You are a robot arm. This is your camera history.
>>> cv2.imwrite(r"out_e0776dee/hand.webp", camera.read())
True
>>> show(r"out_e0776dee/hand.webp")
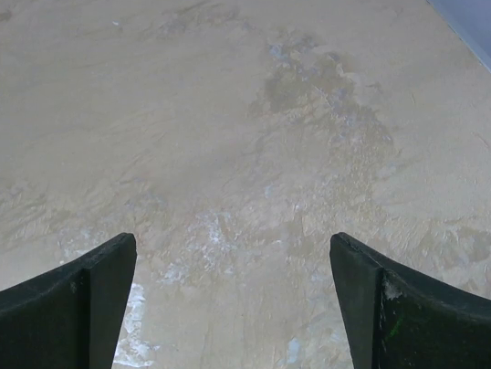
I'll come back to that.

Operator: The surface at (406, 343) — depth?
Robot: The surface at (406, 343) lies at roughly 8.4 cm from the camera.
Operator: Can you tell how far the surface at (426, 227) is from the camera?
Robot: In this image, the depth of the surface at (426, 227) is roughly 26.2 cm.
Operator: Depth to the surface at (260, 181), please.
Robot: The distance between the camera and the surface at (260, 181) comes out to 28.7 cm.
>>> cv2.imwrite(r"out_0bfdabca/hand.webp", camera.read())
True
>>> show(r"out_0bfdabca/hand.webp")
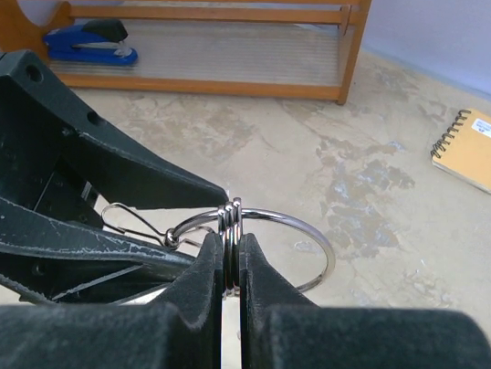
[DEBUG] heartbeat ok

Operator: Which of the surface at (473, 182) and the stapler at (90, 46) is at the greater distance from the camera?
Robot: Measured from the camera, the farther of the surface at (473, 182) and the stapler at (90, 46) is the stapler at (90, 46).
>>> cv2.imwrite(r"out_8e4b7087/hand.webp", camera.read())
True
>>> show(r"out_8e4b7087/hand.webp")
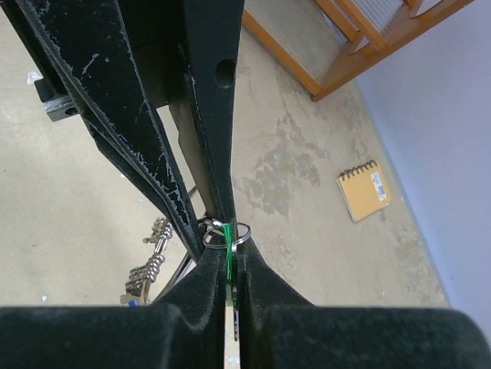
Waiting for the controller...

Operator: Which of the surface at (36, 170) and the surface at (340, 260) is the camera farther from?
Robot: Measured from the camera, the farther of the surface at (36, 170) and the surface at (340, 260) is the surface at (340, 260).
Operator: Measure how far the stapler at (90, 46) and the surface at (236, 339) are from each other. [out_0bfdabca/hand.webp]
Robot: Straight-line distance, the stapler at (90, 46) to the surface at (236, 339): 49.7 cm.
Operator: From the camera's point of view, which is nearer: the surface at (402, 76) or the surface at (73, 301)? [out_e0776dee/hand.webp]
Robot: Between the surface at (402, 76) and the surface at (73, 301), the lens is nearest to the surface at (73, 301).
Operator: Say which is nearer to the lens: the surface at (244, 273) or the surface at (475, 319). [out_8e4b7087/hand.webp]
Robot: In the comparison between the surface at (244, 273) and the surface at (475, 319), the closer to the camera is the surface at (244, 273).
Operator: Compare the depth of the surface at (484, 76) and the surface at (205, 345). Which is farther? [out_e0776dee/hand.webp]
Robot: Of the two, the surface at (484, 76) and the surface at (205, 345), the farther is the surface at (484, 76).
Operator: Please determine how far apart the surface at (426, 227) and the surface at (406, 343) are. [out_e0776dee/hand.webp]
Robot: Taking depth into account, the surface at (426, 227) and the surface at (406, 343) are 20.1 cm apart.
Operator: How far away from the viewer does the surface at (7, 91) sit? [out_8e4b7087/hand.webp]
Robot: Relative to the camera, the surface at (7, 91) sits at a depth of 40.3 cm.
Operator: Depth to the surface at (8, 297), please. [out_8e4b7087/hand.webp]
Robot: Measured from the camera, the surface at (8, 297) is 35.7 cm away.
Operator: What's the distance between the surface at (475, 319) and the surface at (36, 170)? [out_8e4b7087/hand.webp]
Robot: As the crow flies, the surface at (475, 319) to the surface at (36, 170) is 79.2 cm.
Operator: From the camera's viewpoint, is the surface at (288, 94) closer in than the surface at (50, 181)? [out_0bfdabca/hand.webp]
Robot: no
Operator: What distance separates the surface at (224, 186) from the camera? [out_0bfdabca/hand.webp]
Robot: Seen from the camera, the surface at (224, 186) lies at a depth of 45.5 cm.
